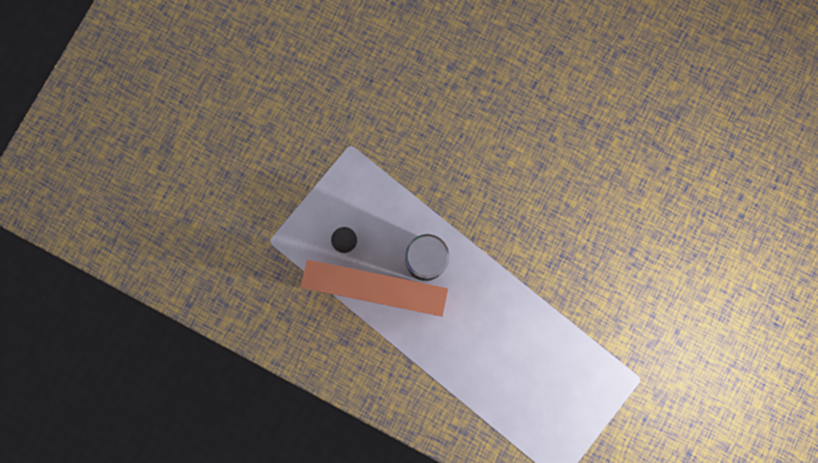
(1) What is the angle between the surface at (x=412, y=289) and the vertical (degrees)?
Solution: 90
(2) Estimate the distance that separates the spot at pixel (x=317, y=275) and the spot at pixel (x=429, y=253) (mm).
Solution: 171
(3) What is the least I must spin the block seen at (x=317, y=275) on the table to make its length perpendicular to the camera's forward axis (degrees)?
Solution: 12
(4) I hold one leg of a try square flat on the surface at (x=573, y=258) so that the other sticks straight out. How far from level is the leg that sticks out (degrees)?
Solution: 90
